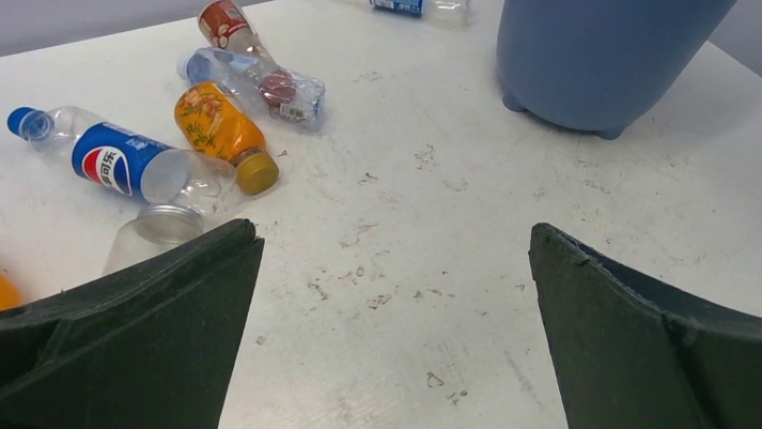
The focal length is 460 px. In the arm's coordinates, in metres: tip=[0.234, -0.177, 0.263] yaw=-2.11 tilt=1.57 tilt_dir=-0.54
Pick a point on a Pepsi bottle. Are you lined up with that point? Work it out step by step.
Pepsi bottle: at (118, 156)
Going straight down, the gripper lands at: (366, 415)
Gap right in the image: about -0.232 m
Gap up in the image: about 0.183 m
Image right, in the arm's axes = (cos(yaw), sin(yaw)) = (cos(-2.11), sin(-2.11)) = (-0.513, -0.858)
Image up, in the arm's axes = (-sin(yaw), cos(yaw)) = (0.858, -0.513)
Move = gap right * image right + gap up * image up = -0.232 * (-0.513, -0.858) + 0.183 * (0.858, -0.513) = (0.276, 0.105) m
Target = tip + move = (0.234, -0.177) + (0.276, 0.105) = (0.510, -0.072) m
Distance to move = sqrt(0.276^2 + 0.105^2) = 0.295 m
Lined up (within 0.02 m)? 0.295 >= 0.02, so no
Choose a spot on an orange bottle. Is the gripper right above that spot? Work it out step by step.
Orange bottle: at (219, 127)
Going straight down, the gripper lands at: (366, 415)
Gap right in the image: about -0.159 m
Gap up in the image: about 0.233 m
Image right, in the arm's axes = (cos(yaw), sin(yaw)) = (cos(-2.11), sin(-2.11)) = (-0.513, -0.858)
Image up, in the arm's axes = (-sin(yaw), cos(yaw)) = (0.858, -0.513)
Move = gap right * image right + gap up * image up = -0.159 * (-0.513, -0.858) + 0.233 * (0.858, -0.513) = (0.281, 0.017) m
Target = tip + move = (0.234, -0.177) + (0.281, 0.017) = (0.515, -0.160) m
Distance to move = sqrt(0.281^2 + 0.017^2) = 0.282 m
Lined up (within 0.02 m)? 0.282 >= 0.02, so no
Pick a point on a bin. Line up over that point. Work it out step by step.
Bin: at (620, 12)
Going straight down, the gripper lands at: (366, 415)
Gap right in the image: about 0.193 m
Gap up in the image: about 0.285 m
Image right, in the arm's axes = (cos(yaw), sin(yaw)) = (cos(-2.11), sin(-2.11)) = (-0.513, -0.858)
Image up, in the arm's axes = (-sin(yaw), cos(yaw)) = (0.858, -0.513)
Move = gap right * image right + gap up * image up = 0.193 * (-0.513, -0.858) + 0.285 * (0.858, -0.513) = (0.146, -0.312) m
Target = tip + move = (0.234, -0.177) + (0.146, -0.312) = (0.380, -0.489) m
Distance to move = sqrt(0.146^2 + (-0.312)^2) = 0.344 m
Lined up to begin with (within 0.02 m)? 0.344 >= 0.02, so no
